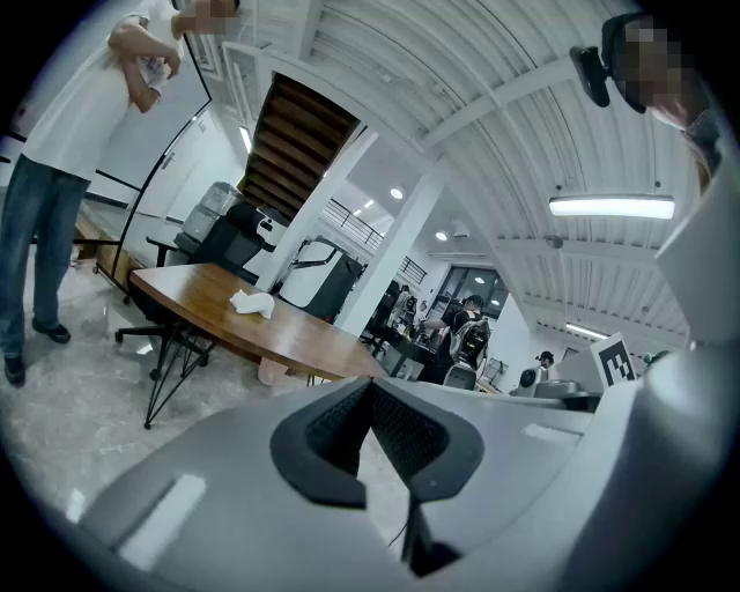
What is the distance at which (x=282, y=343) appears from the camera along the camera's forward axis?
524 millimetres

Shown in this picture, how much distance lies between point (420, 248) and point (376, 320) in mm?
4110

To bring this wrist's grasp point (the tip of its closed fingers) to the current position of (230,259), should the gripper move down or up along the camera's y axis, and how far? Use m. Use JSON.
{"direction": "up", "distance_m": 0.289}

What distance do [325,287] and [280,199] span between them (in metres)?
2.30

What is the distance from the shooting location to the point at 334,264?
1.93 m

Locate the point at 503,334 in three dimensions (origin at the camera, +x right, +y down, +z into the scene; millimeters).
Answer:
(4342, 1334, 4795)

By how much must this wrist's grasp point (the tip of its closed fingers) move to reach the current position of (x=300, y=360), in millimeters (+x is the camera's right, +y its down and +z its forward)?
(-225, 153, 390)

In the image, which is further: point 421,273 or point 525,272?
point 421,273

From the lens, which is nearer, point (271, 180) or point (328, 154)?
point (328, 154)

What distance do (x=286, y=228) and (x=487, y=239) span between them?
2.90m

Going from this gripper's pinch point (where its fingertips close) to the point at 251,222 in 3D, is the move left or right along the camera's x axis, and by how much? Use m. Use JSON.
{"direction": "left", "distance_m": 0.827}

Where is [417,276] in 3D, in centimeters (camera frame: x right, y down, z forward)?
(172.6, -61.3, 614.2)

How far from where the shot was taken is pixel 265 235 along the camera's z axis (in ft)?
6.48

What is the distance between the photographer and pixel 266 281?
1.51 m

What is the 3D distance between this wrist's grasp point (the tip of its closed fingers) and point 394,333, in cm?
181.0

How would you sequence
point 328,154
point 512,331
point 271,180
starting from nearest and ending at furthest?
point 328,154
point 271,180
point 512,331

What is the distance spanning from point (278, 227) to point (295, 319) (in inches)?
69.33

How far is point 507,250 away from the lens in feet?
7.97

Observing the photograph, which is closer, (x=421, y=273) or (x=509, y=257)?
(x=509, y=257)

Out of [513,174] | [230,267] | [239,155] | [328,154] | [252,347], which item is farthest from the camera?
[239,155]

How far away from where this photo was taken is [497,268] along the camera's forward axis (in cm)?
280.1

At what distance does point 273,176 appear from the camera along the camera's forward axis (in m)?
2.40

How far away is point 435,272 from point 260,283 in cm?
602.3

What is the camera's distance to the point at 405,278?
596.1 cm

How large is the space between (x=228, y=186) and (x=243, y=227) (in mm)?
1599

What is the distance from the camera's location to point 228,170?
2.94m

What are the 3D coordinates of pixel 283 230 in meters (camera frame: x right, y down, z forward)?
(-1.124, -0.826, 2.067)
